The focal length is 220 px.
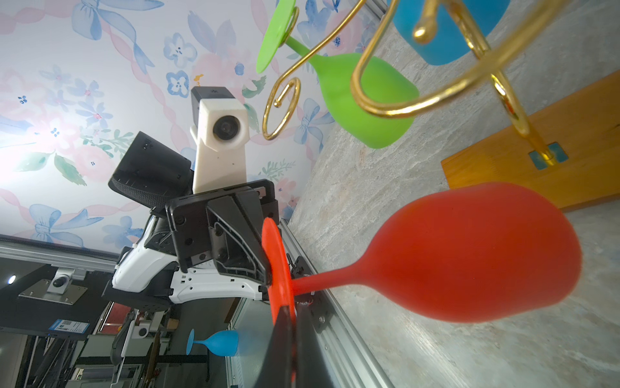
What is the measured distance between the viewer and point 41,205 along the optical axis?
563mm

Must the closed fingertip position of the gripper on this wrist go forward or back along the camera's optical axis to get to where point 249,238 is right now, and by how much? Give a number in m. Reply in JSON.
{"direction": "forward", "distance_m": 0.055}

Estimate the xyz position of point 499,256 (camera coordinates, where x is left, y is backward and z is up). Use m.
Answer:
(-0.106, -0.112, -0.030)

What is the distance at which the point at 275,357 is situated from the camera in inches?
2.55

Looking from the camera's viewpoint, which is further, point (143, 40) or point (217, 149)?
point (143, 40)

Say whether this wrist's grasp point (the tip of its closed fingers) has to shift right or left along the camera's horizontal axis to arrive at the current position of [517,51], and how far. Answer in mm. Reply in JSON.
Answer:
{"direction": "right", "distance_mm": 45}

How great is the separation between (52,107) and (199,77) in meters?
0.33

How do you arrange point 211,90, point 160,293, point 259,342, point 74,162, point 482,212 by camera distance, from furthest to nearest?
point 259,342
point 74,162
point 160,293
point 211,90
point 482,212

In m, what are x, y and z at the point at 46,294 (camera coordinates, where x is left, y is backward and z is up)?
(0.641, -0.563, -0.244)

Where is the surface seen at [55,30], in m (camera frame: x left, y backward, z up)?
(0.502, -0.458, 0.325)

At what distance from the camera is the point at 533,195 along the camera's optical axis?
124 millimetres

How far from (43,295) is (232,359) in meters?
0.59

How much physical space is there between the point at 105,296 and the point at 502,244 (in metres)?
0.54

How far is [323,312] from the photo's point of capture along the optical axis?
506 mm

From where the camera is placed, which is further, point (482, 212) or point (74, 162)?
point (74, 162)

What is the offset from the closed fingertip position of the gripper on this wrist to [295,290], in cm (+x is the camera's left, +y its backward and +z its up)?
(-0.2, -2.0, 0.3)

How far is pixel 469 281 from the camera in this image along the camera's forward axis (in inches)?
4.38

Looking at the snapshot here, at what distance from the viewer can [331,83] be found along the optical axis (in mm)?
223

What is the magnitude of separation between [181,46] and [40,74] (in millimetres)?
297

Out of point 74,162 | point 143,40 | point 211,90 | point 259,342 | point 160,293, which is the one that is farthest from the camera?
point 259,342

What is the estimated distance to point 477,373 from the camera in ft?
0.88

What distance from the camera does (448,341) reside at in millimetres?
302

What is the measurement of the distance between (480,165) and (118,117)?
761 mm

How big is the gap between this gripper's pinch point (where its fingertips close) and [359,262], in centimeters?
5.4

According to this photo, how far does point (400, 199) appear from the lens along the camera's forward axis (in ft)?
1.41

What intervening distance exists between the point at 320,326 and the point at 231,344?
884mm

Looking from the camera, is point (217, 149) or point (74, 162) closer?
point (217, 149)
